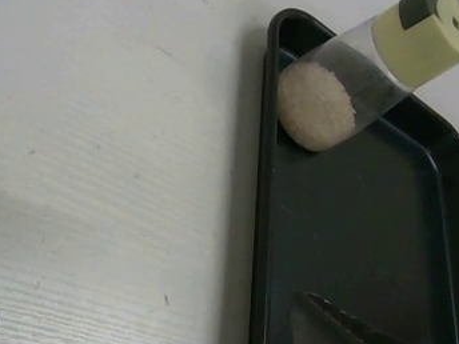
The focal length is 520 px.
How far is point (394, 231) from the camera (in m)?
0.387
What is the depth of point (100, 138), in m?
0.259
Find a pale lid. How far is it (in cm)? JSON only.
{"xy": [423, 36], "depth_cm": 27.0}
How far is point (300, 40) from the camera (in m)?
0.367
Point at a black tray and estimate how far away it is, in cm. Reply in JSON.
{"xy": [370, 226], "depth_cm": 37.0}
